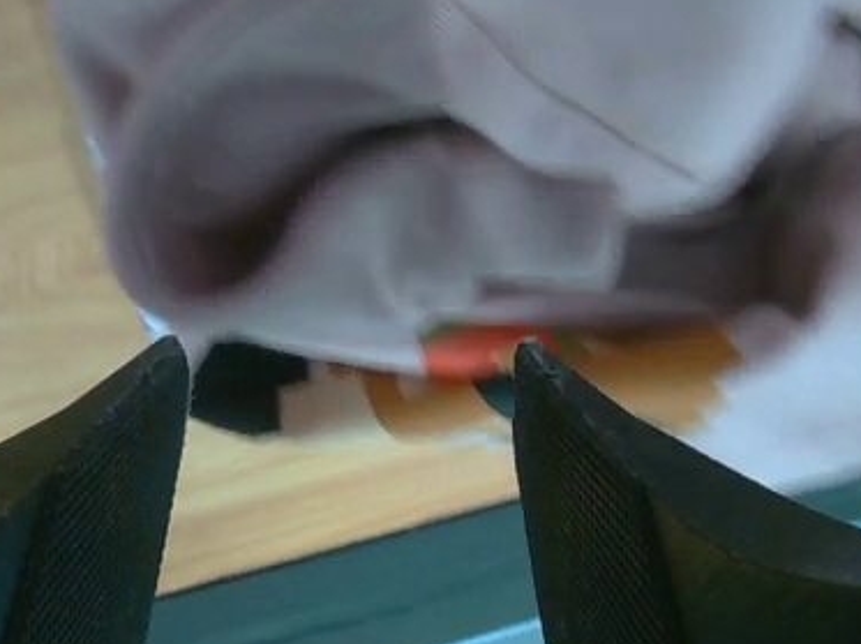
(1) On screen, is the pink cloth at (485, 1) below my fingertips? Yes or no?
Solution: no
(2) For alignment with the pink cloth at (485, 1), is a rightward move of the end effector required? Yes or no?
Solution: yes
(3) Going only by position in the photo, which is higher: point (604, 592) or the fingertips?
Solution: the fingertips
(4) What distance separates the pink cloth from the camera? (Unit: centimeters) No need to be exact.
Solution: 13 centimetres
